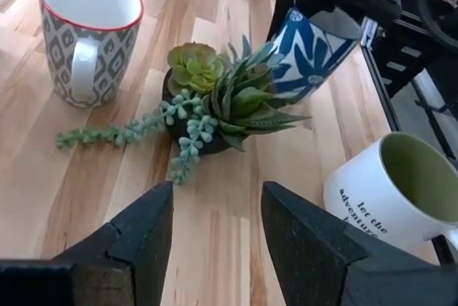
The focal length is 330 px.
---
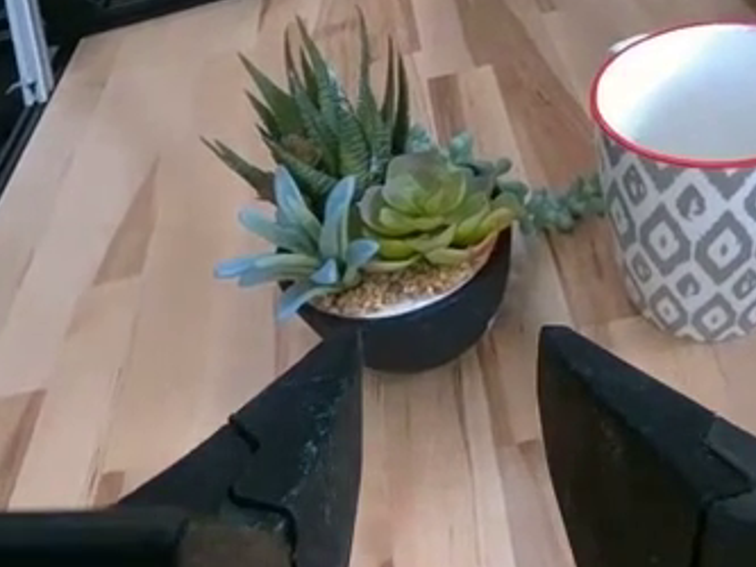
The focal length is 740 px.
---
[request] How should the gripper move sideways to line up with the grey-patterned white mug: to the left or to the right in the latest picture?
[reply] right
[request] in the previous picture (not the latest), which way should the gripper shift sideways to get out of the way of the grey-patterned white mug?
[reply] right
